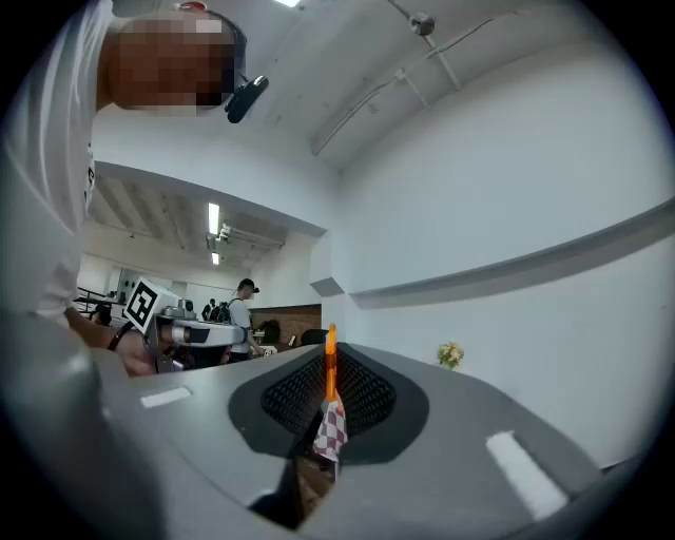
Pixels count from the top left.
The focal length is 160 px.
Between the stick @ (329, 364) and the surface at (259, 341), how far is it in feet? Roughly is fine. Return JSON.
Answer:
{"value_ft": 14}
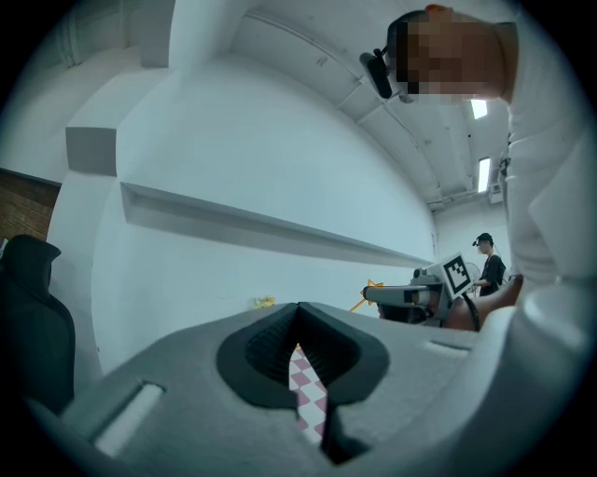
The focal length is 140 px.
Between the surface at (358, 265) and the surface at (232, 114), how far is it in feet? Roughly is fine. Return JSON.
Answer:
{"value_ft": 5}
